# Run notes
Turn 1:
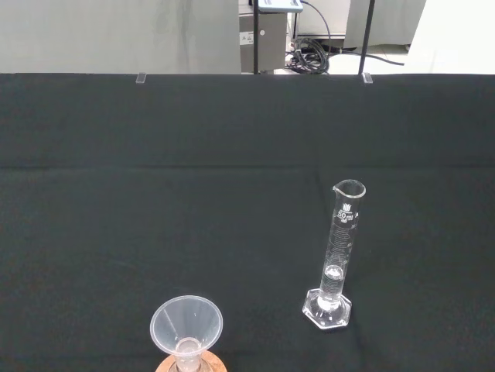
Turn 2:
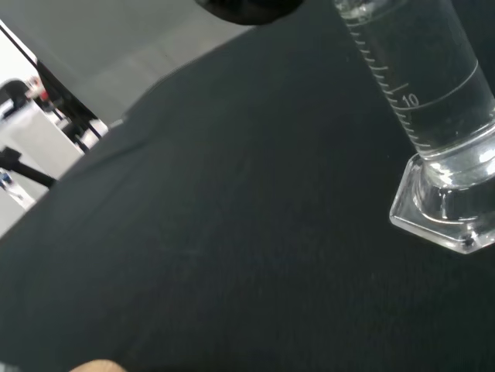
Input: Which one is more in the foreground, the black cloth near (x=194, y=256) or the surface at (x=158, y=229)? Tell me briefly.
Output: The black cloth near (x=194, y=256) is closest.
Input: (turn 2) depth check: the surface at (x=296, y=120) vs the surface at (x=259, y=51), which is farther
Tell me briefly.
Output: The surface at (x=259, y=51) is deeper.
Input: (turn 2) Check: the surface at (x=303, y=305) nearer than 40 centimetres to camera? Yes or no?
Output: yes
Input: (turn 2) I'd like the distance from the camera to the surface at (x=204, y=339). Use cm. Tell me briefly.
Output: Approximately 25.0 centimetres.
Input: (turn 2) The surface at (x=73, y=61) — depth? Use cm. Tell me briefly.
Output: About 208.5 centimetres from the camera.
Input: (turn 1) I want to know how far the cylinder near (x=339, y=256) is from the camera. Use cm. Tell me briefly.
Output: 51.9 centimetres.
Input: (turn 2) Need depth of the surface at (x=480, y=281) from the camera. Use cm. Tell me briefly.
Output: The depth is 18.3 centimetres.
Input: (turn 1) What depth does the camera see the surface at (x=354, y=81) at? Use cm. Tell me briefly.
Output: Looks like 105.4 centimetres.
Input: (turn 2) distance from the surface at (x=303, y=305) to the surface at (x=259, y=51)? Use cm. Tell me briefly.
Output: Close to 51.8 centimetres.
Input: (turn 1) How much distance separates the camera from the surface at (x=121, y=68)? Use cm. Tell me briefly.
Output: Its depth is about 211.8 centimetres.
